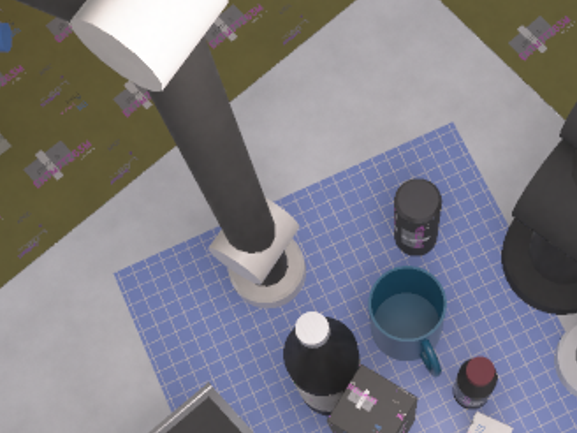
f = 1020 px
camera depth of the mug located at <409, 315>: 1.21 m
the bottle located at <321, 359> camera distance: 0.97 m
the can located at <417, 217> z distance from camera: 1.12 m
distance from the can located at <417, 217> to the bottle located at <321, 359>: 0.23 m
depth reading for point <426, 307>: 1.22 m
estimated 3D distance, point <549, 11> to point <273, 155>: 1.28 m
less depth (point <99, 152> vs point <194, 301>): point <194, 301>
